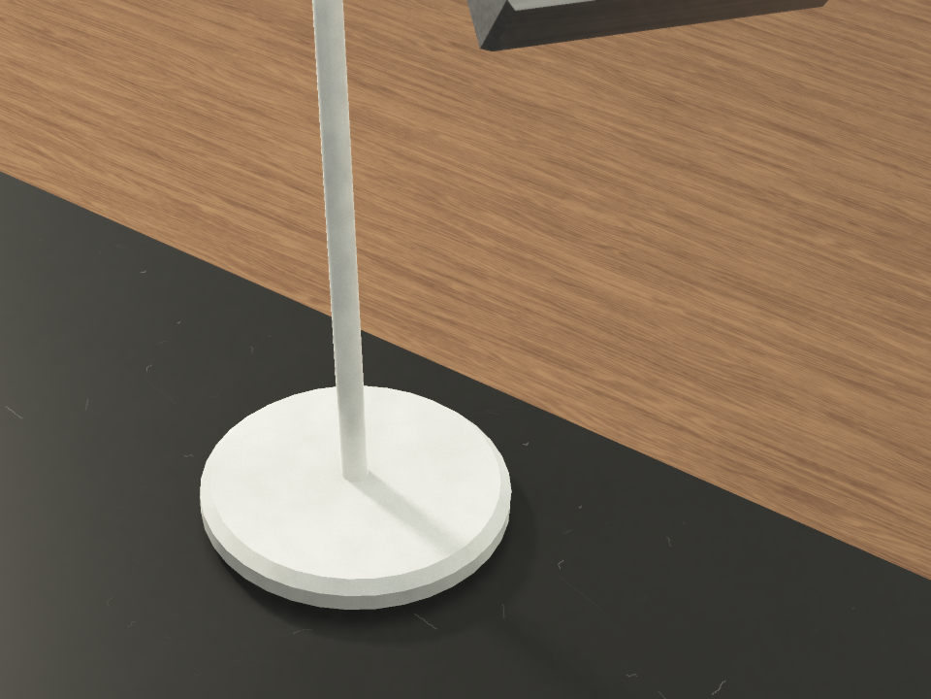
How far away does the surface at (496, 306) sit from the point where this was shot? Report lengths in cm.
Answer:
239 cm
Between the surface at (267, 182) and the surface at (651, 278), what's the distance? Report lengths in cm.
Answer:
55 cm
Between the surface at (389, 149) and the surface at (391, 451), what's closest to the camera?
Answer:
the surface at (391, 451)
Given the surface at (19, 685) and the surface at (651, 278), return the one farther from the camera.
Answer:
the surface at (651, 278)
how far away is the surface at (267, 182) from the camera in this shot
Report lengths in cm.
Answer:
259 cm
Find out if the surface at (361, 382) is farther than 200 cm from the camera
Answer:
no
